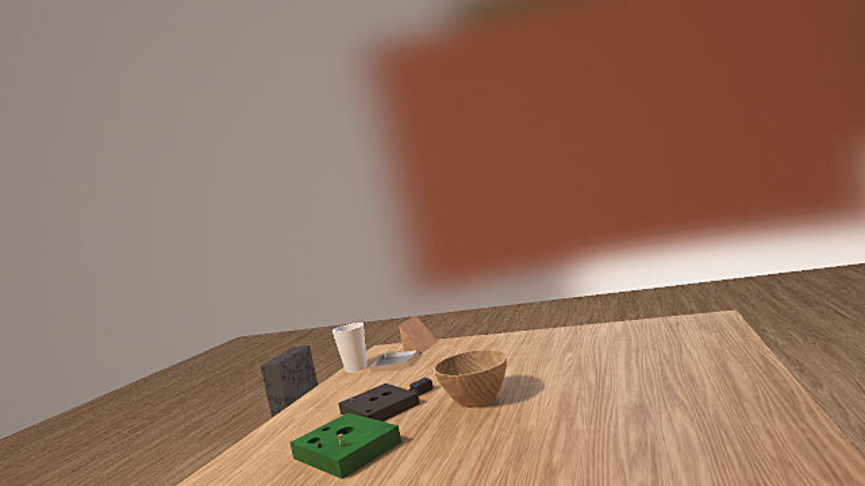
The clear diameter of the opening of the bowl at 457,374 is 132 millimeters.
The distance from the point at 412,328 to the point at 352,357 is 190 millimeters.
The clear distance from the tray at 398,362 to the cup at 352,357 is 24 millimeters.
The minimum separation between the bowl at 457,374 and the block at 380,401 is 55 millimeters.
